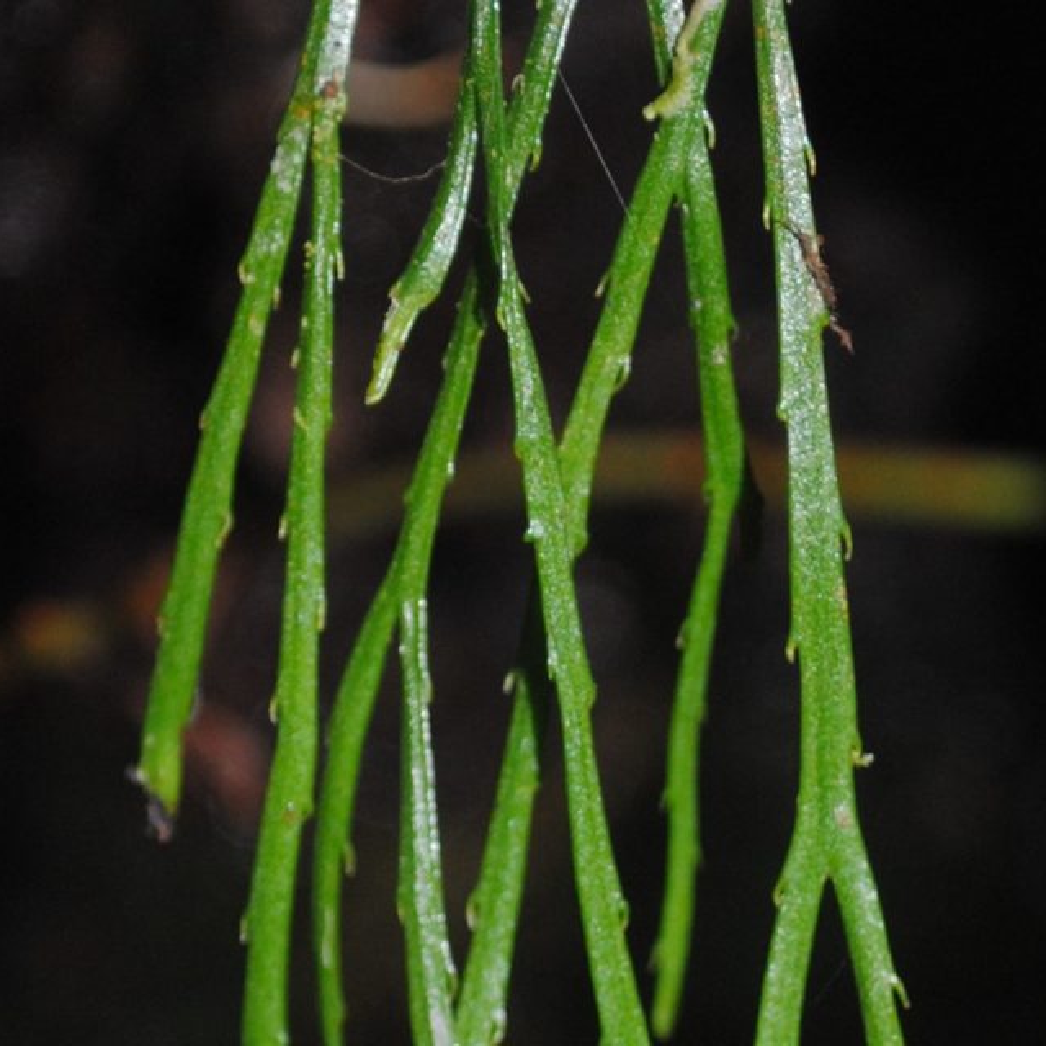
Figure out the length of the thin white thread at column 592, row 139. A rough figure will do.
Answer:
~0.01 meters
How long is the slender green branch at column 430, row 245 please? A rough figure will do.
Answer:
~0.02 meters
